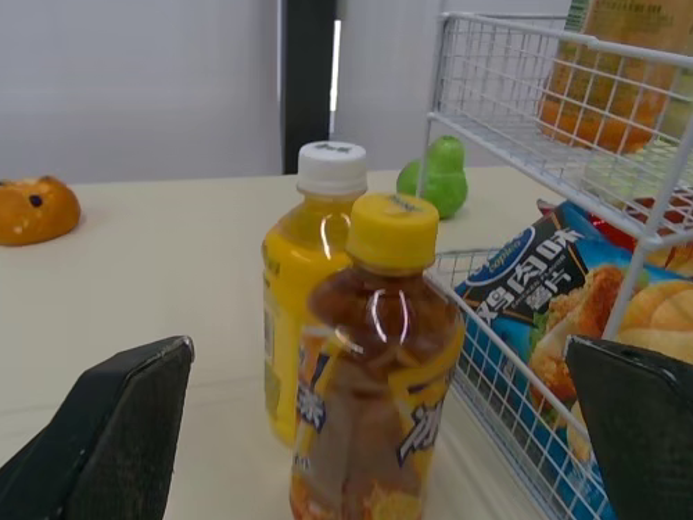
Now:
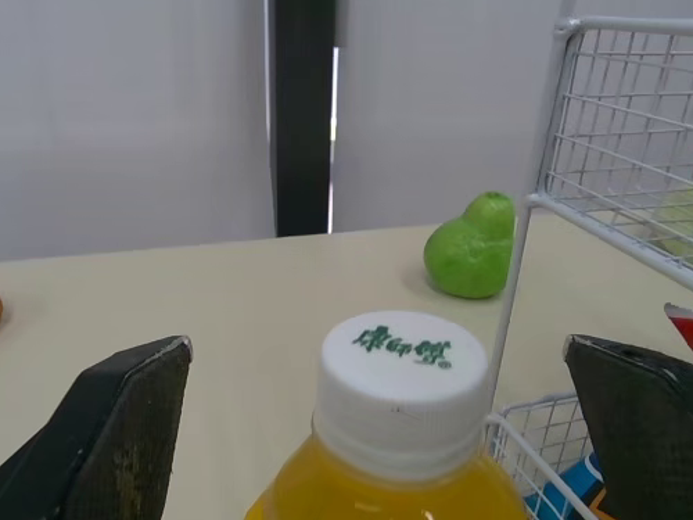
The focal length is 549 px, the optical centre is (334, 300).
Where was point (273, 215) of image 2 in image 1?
[282, 157]
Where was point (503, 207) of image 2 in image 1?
[455, 146]
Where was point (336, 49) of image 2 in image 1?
[337, 22]
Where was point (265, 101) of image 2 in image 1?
[276, 65]
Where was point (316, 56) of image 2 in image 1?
[319, 29]
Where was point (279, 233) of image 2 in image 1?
[285, 171]
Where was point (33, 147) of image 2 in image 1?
[89, 98]
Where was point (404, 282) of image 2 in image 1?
hidden
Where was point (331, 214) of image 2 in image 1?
hidden
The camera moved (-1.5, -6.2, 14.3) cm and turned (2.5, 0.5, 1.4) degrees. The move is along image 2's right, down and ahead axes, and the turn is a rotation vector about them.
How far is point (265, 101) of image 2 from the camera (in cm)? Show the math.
In image 1: (276, 65)
Lens distortion: small
Corrected for the turn = (276, 65) rotated by (-2.5, -0.5, -1.4) degrees = (267, 94)
Parallax in y = 94 - 101 = -7 px, too small to triangulate
Depth ~ 61.8 cm
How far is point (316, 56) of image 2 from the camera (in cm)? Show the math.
In image 1: (319, 29)
Lens distortion: small
Corrected for the turn = (319, 29) rotated by (-2.5, -0.5, -1.4) degrees = (308, 59)
Parallax in x = 308 - 316 = -8 px, too small to triangulate
Depth ~ 57.5 cm
